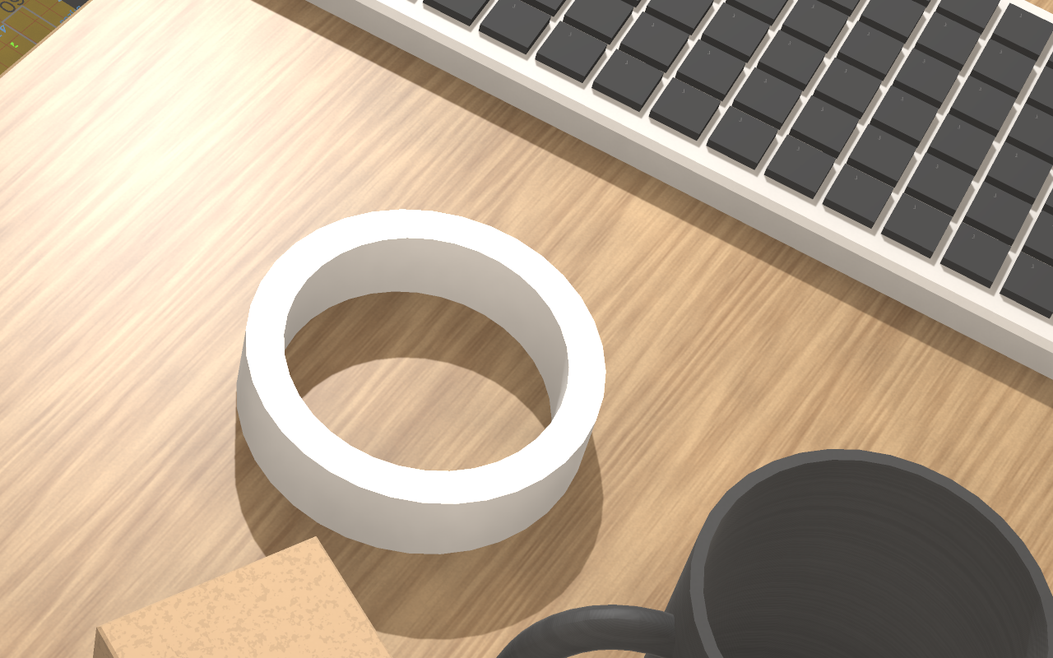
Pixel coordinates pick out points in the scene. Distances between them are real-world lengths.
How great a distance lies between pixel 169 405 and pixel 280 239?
2.60 inches

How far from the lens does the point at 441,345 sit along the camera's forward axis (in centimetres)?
72.3

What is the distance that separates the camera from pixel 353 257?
2.330ft

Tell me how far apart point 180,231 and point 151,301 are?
2.6cm

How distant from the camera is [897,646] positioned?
0.643 m

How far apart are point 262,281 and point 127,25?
0.120 m

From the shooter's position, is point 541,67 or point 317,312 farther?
point 541,67

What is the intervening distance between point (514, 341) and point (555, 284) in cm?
2.5

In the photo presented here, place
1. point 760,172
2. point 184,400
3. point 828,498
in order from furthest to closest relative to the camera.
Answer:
point 760,172, point 184,400, point 828,498

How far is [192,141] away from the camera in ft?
2.459

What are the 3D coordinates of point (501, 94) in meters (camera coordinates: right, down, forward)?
(-0.007, -0.070, 0.778)

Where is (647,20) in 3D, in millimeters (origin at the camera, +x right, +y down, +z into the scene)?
(36, -93, 789)

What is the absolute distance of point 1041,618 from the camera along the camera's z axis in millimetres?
583

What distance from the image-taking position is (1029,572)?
58.8 cm

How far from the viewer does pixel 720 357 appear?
739 mm

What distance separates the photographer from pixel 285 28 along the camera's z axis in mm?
783

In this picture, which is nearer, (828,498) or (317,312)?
(828,498)

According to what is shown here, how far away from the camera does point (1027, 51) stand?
81.4cm

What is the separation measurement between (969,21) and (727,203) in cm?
11.1

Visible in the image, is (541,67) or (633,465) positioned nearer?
(633,465)

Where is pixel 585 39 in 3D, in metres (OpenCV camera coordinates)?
(0.017, -0.086, 0.780)

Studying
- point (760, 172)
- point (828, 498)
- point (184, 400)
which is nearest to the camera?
point (828, 498)

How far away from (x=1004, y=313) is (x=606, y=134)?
12.6cm
